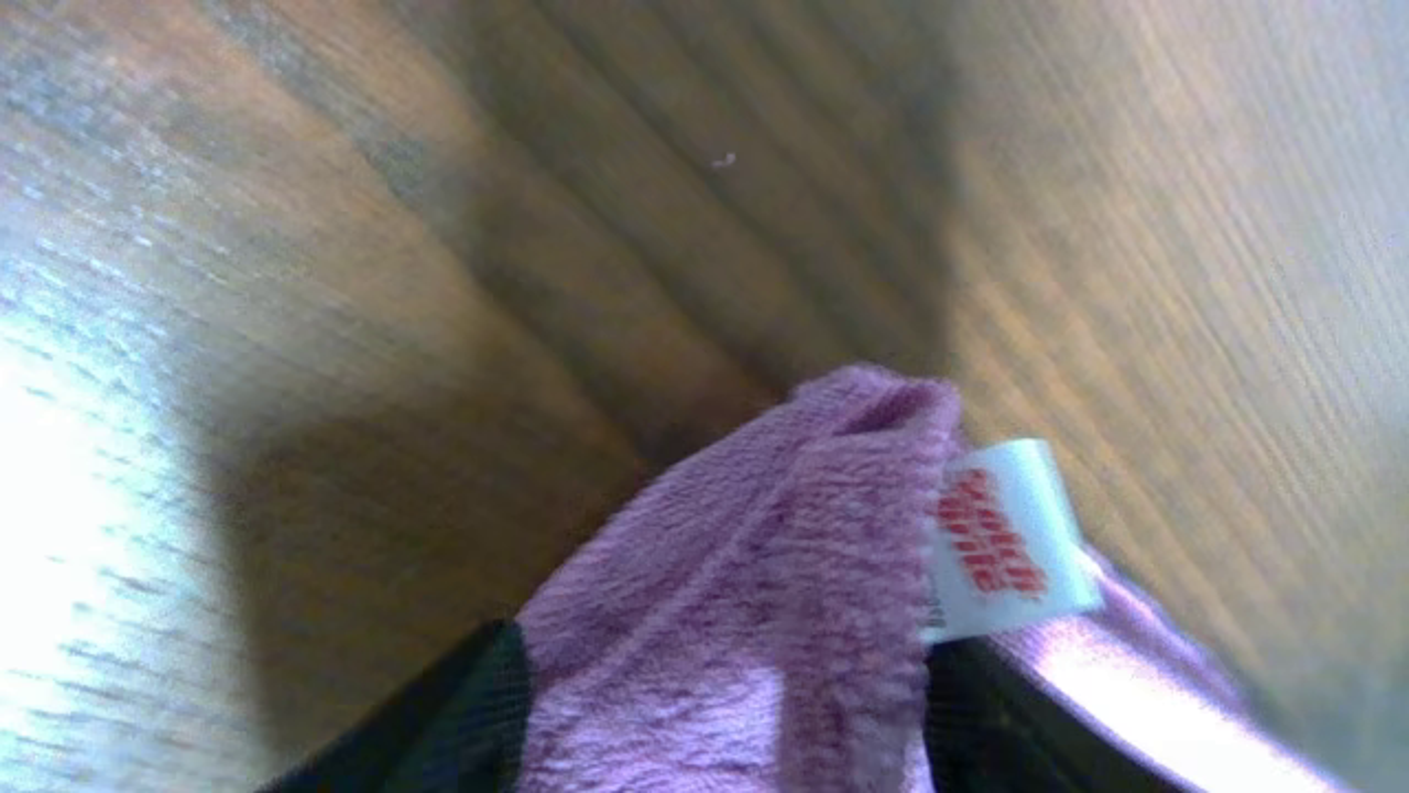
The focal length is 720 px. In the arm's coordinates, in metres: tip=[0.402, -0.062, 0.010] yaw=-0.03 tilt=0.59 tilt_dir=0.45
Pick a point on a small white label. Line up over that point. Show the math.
Small white label: pixel (1009, 576)
Going straight down, the gripper lands at: (683, 632)
Error right in the picture ≈ 0.033 m
Error up in the picture ≈ 0.012 m
Picture right, in the arm's axes = (cos(yaw), sin(yaw)) = (cos(-0.03), sin(-0.03)) = (1.000, -0.030)
Picture up, in the arm's axes = (-sin(yaw), cos(yaw)) = (0.030, 1.000)
Move = error right × picture right + error up × picture up = 0.033 × (1.000, -0.030) + 0.012 × (0.030, 1.000) = (0.033, 0.011) m
Target = tip + move = (0.402, -0.062) + (0.033, 0.011) = (0.435, -0.051) m
Distance to move = √(0.033² + 0.011²) = 0.035 m
Lined up already (within 0.02 m)? 0.035 ≥ 0.02, so no
